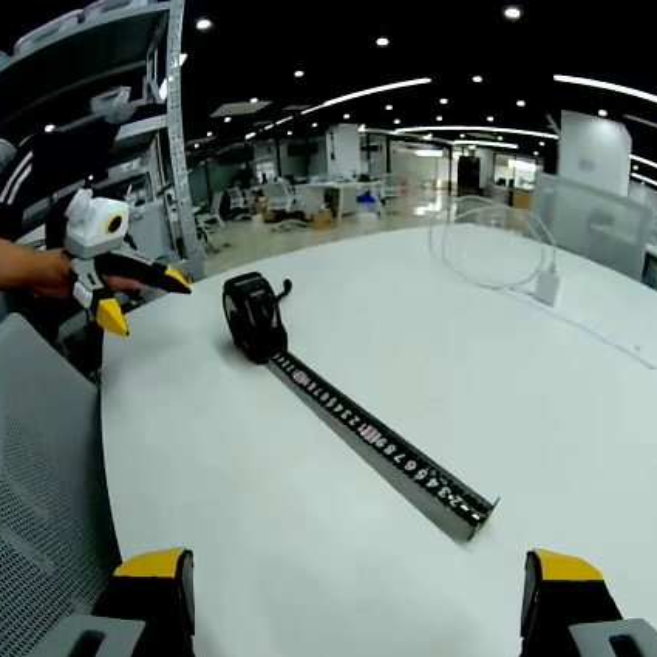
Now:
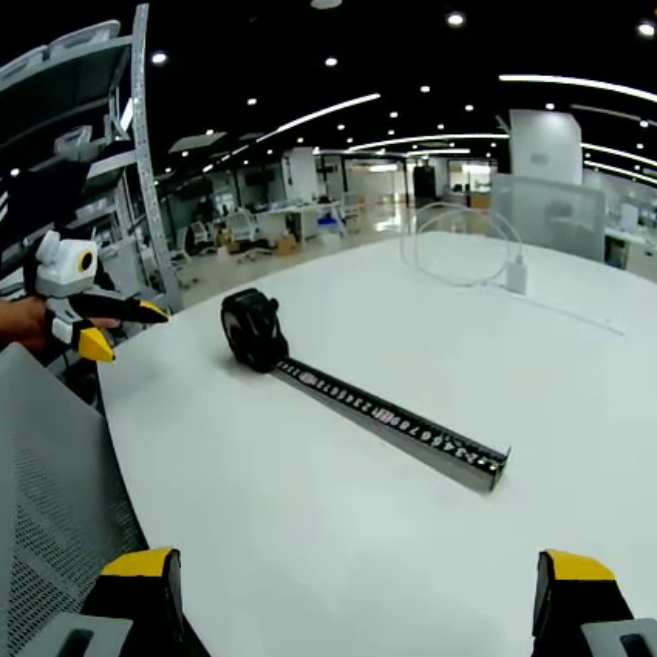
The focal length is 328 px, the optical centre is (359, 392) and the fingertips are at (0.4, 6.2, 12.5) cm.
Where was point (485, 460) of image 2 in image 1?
[469, 507]
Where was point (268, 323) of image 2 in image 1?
[266, 314]
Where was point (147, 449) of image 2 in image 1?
[134, 431]
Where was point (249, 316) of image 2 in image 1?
[247, 303]
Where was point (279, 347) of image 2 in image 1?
[278, 337]
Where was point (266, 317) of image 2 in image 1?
[265, 307]
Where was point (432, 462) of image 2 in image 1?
[412, 498]
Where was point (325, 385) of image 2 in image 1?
[316, 388]
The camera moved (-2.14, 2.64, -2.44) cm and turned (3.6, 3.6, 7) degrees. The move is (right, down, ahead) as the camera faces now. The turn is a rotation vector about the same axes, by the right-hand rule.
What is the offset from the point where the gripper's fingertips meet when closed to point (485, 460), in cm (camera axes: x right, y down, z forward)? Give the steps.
In image 1: (469, 507)
Lens distortion: large, but it has little effect on this depth
Corrected for the turn = (469, 507) rotated by (-3.6, -3.6, -7) degrees = (463, 515)
Parallax in y = 515 - 460 = 55 px
Pixels from centre = 515 - 392 = 123 px
Depth = (focal length * move down - pixels from centre * move ahead) / parallax = (328 * 2.64 - 123 * (-2.44)) / 55 = (865.92 - (-300.12)) / 55 = 1166.04 / 55 = 21.2 cm
Right of the camera ≈ 8.8 cm
Down from the camera ≈ 4.7 cm
From the fingertips = (right, down, depth) - fingertips = (8.8, 4.7, 21.2) - (0.4, 6.2, 12.5) = (8.4, -1.5, 8.7) cm
Would closing now pinch that exact spot? no
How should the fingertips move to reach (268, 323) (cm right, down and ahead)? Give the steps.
In image 1: (266, 314)
Lens distortion: small
Corrected for the turn = (266, 314) rotated by (-3.6, -3.6, -7) degrees = (237, 347)
Parallax in x = 237 - 268 = -31 px
Pixels from centre = 237 - 359 = -122 px
Depth = (focal length * move right - pixels from centre * move ahead) / parallax = (328 * (-2.14) - (-122) * (-2.44)) / (-31) = (-701.92 - 297.68) / (-31) = -999.6 / (-31) = 32.2 cm
Right of the camera ≈ -9.4 cm
Down from the camera ≈ -7.0 cm
From the fingertips = (right, down, depth) - fingertips = (-9.4, -7.0, 32.2) - (0.4, 6.2, 12.5) = (-9.8, -13.2, 19.7) cm
Would closing now pinch that exact spot? no
